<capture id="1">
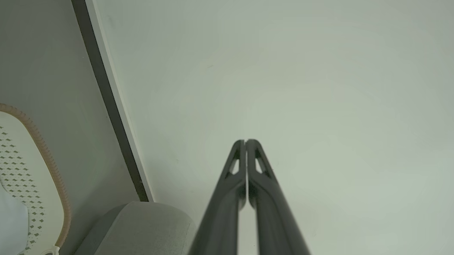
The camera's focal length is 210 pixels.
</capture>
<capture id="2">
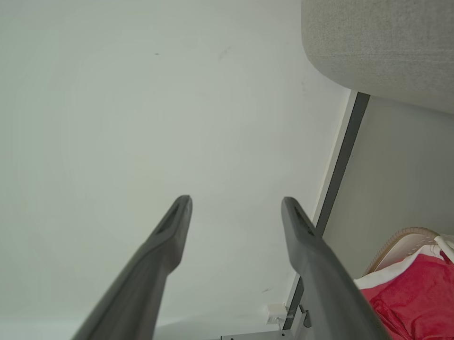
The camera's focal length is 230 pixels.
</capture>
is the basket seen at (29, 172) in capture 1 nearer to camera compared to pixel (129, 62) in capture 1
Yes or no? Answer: yes
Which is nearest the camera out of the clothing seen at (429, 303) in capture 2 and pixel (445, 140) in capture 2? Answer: clothing seen at (429, 303) in capture 2
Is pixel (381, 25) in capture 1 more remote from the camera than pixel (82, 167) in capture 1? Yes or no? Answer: no
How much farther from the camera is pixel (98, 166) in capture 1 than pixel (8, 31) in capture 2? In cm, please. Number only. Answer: 20.8
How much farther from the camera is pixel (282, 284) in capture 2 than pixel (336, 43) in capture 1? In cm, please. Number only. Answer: 41.3
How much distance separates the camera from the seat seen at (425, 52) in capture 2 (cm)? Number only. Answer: 16.7
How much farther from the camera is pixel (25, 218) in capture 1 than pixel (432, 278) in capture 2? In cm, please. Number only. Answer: 8.5
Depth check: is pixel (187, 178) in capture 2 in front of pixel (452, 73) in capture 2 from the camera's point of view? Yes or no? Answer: no
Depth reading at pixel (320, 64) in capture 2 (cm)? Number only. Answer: 35.5
